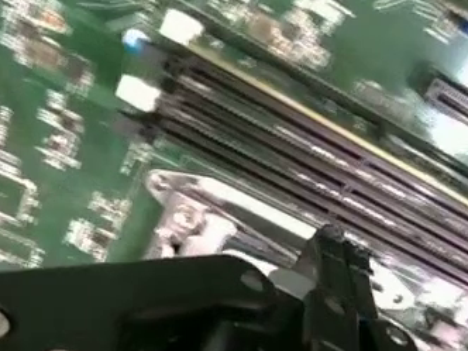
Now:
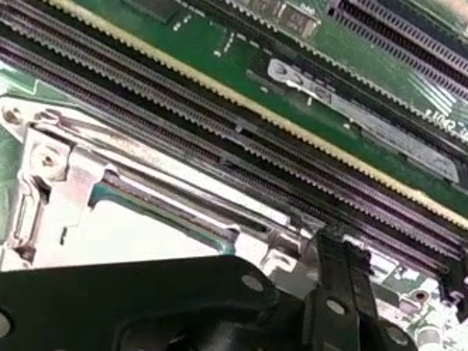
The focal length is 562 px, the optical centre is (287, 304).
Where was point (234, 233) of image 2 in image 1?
hidden
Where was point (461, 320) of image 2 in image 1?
out of view
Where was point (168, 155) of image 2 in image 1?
[284, 213]
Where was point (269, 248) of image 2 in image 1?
hidden
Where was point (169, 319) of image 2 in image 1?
on the gripper
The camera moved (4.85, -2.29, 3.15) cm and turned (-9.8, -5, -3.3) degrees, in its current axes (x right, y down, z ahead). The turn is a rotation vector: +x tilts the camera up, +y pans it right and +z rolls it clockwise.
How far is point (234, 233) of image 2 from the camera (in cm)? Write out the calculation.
Same point in image 1: hidden, so can't triangulate
Estimated depth ≈ 16.0 cm
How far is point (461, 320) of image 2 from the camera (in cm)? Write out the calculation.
Same point in image 1: out of view, so can't triangulate
Estimated depth ≈ 15.4 cm
